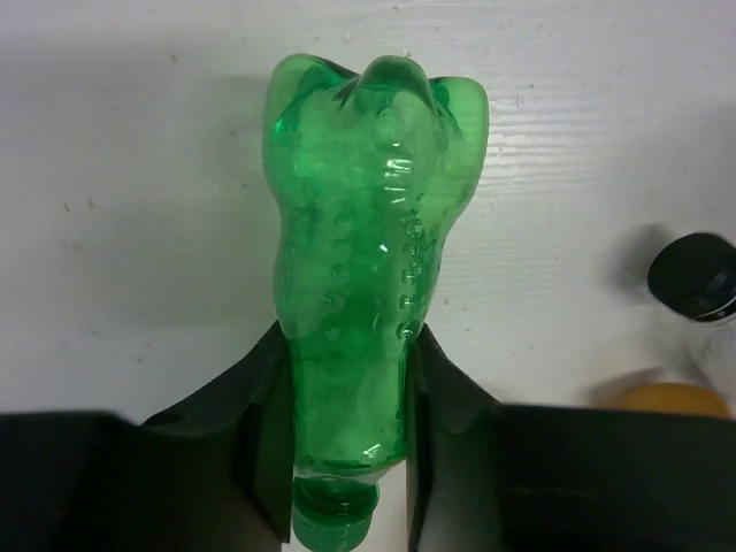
<question>Depth of the spot at (x=290, y=275) from the viewer?
A) 0.176 m
B) 0.108 m</question>
<answer>B</answer>
<question>Does the slim green plastic bottle located at (x=362, y=289) appear deeper in the image than the white table located at (x=116, y=173)?
A) Yes
B) No</question>
<answer>B</answer>
<question>nearer the camera? the spot at (x=271, y=406) or the spot at (x=227, y=74)
A) the spot at (x=227, y=74)
B) the spot at (x=271, y=406)</question>
<answer>B</answer>
<question>Between the white table located at (x=116, y=173) and the slim green plastic bottle located at (x=362, y=289), what's the distance?
A) 0.101 m
B) 0.198 m</question>
<answer>A</answer>
<question>How far does the camera sit from the spot at (x=115, y=20)?
A) 0.257 m
B) 0.136 m</question>
<answer>B</answer>
